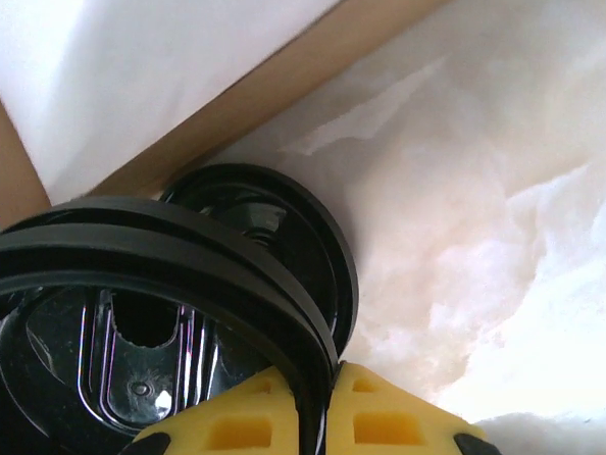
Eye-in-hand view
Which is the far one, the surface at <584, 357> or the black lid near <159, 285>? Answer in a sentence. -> Out of the surface at <584, 357> and the black lid near <159, 285>, the one further from the camera is the surface at <584, 357>.
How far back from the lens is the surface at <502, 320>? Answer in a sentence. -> In this image, the depth of the surface at <502, 320> is roughly 13.3 centimeters.
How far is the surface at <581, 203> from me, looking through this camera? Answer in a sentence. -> In camera coordinates, the surface at <581, 203> has a depth of 11.4 centimeters.
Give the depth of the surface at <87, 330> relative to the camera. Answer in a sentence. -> Measured from the camera, the surface at <87, 330> is 9.6 centimeters away.
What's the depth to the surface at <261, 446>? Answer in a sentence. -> The distance between the lens and the surface at <261, 446> is 6.7 centimeters.
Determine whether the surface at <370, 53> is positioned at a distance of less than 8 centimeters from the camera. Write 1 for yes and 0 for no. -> 0
